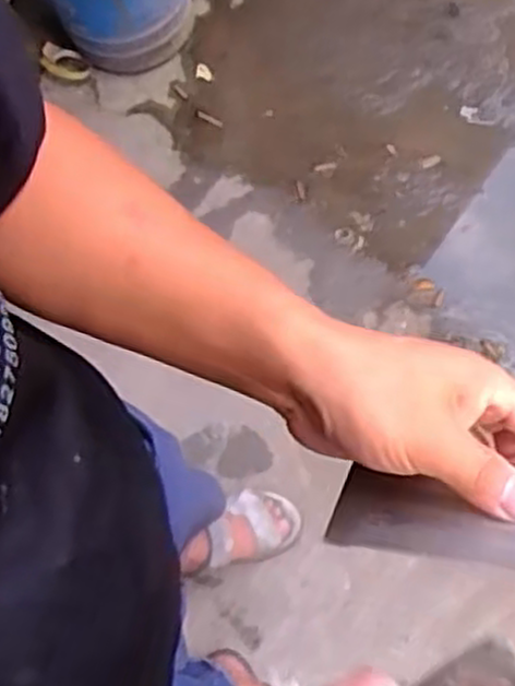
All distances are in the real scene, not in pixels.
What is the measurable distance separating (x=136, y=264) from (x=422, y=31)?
61.88 inches

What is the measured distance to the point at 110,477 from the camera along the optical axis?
0.425 m

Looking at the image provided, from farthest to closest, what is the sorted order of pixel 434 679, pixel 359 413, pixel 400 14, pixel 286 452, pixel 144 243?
pixel 400 14 > pixel 286 452 > pixel 144 243 > pixel 359 413 > pixel 434 679

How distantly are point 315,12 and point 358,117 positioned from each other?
10.49 inches

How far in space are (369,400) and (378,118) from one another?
1482 mm

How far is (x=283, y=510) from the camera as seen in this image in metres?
1.432

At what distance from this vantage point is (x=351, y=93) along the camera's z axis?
175.1 centimetres

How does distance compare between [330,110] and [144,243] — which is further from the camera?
[330,110]

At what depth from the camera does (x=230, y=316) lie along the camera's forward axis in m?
0.370

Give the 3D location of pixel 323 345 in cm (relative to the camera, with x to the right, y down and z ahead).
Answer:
(2.8, 0.1, 35.9)

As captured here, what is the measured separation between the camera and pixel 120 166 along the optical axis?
0.411 meters

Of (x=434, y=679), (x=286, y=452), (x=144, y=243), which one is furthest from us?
(x=286, y=452)

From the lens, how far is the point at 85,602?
366 millimetres

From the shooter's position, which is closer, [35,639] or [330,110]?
[35,639]

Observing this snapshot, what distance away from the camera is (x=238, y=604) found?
52.97 inches

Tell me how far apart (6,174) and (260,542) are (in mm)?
1062

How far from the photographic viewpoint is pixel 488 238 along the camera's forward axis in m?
1.657

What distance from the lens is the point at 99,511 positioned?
1.313 ft

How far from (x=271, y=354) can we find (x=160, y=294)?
59 mm

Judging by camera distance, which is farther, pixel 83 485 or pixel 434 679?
pixel 83 485

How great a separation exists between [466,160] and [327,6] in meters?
0.473

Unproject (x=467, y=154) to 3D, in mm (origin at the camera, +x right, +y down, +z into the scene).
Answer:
(434, -389, 1675)

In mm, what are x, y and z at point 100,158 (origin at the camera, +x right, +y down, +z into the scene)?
(-76, -90, 408)
